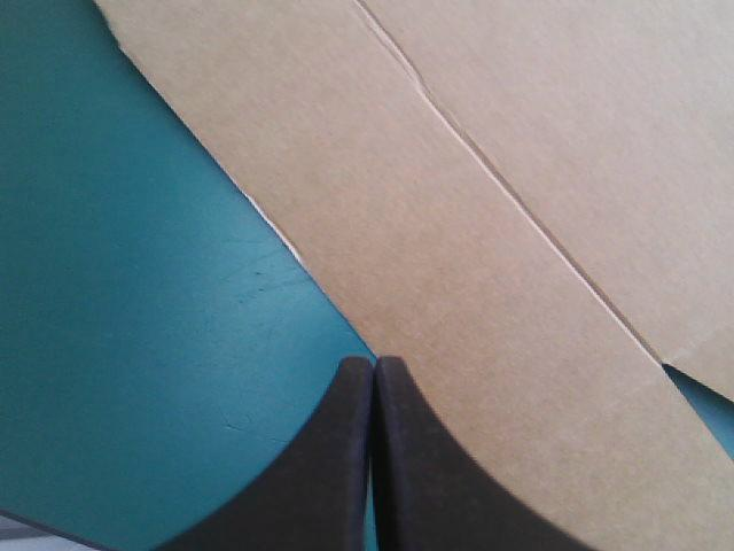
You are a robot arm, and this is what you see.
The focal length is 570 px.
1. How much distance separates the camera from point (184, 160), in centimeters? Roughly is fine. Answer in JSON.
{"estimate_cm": 27}
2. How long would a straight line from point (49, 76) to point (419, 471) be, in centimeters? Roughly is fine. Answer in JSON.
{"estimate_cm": 27}
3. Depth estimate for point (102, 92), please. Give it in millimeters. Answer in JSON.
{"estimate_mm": 272}
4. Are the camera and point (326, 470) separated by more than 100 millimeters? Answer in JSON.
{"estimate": false}
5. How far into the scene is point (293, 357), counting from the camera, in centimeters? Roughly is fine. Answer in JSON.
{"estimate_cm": 26}
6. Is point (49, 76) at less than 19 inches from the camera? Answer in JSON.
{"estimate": true}
